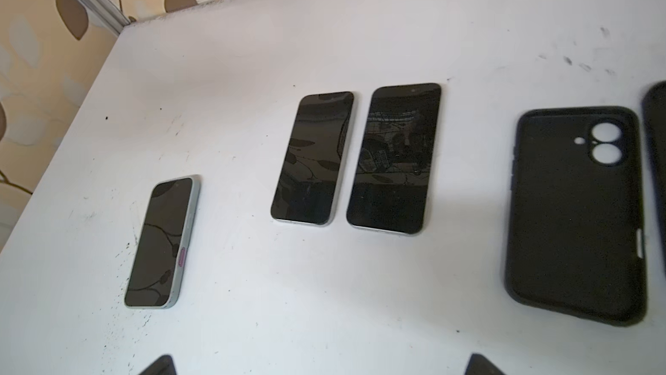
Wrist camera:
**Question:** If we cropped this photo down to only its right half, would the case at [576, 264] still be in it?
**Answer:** yes

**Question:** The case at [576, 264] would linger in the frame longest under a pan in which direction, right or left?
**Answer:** right

